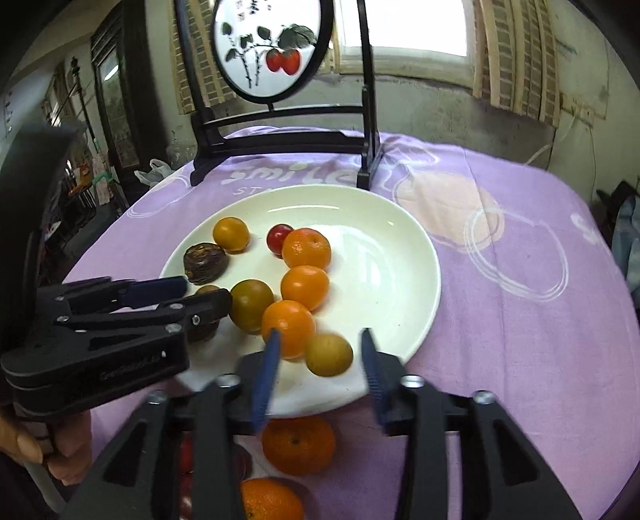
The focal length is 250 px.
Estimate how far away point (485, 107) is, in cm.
60.5
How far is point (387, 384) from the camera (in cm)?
7.8
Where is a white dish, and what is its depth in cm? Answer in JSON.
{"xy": [383, 271], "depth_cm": 21.5}
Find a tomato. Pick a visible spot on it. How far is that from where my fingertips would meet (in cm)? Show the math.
Where the fingertips would meet: pixel (323, 340), depth ≈ 12.9 cm
Tomato: pixel (276, 235), depth ≈ 23.0 cm
Ahead = object depth − fingertip depth = 23.0 − 12.9 = 10.1 cm
Right of the fingertips ≈ -4.4 cm
Down from the fingertips ≈ -7.1 cm
Total distance = √(ahead² + right² + down²) = √(10.1² + (-4.4)² + (-7.1)²) = 13.1 cm
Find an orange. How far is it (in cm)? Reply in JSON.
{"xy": [299, 447], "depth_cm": 10.9}
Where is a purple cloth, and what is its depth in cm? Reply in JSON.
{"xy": [521, 333], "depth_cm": 15.7}
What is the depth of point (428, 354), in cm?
16.7
